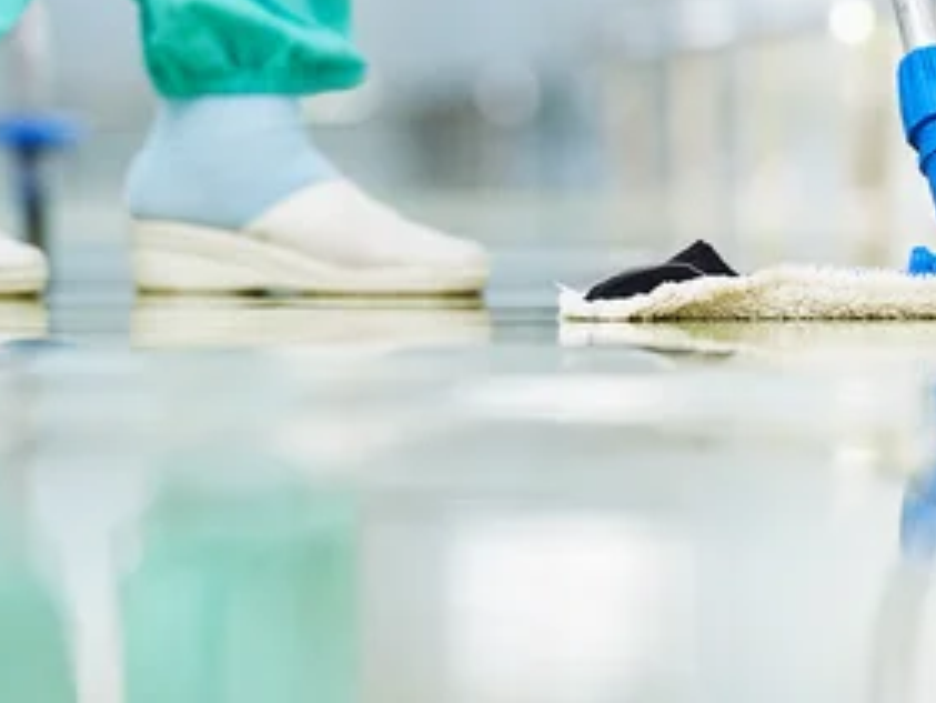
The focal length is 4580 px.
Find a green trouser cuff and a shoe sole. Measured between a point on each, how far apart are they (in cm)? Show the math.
Green trouser cuff: pixel (251, 74), depth ≈ 308.8 cm
Shoe sole: pixel (274, 268), depth ≈ 307.7 cm
Difference in the image plane ≈ 13.1 cm
Depth difference = 308.8 - 307.7 = 1.1 cm
Distance = √(difference in the image plane² + depth difference²) = √(13.1² + 1.1²) = 13.1 cm
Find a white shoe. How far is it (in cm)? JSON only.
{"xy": [311, 251], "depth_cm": 306.3}
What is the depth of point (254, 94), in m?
3.090
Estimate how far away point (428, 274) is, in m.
3.024
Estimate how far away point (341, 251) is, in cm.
305.5
